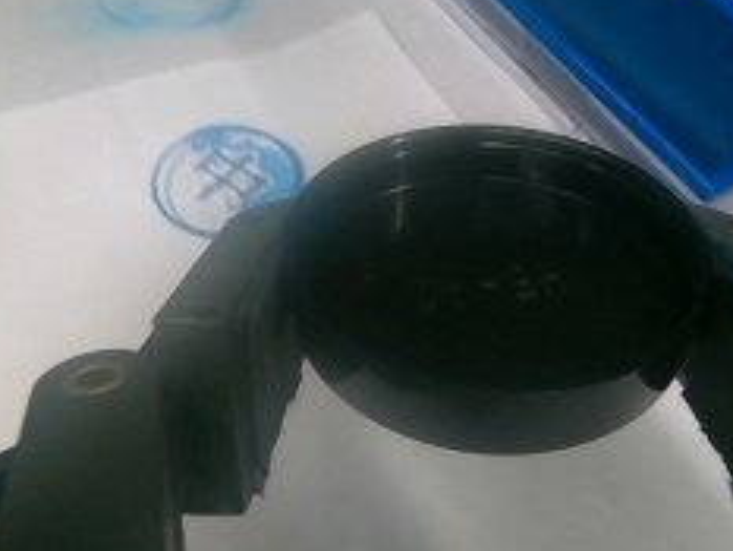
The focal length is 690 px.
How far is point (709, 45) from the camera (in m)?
0.229
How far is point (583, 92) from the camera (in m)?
0.211
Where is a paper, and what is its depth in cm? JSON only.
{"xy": [55, 206], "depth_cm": 17.6}
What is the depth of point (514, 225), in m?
0.113
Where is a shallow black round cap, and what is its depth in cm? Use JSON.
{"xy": [495, 256], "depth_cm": 10.5}
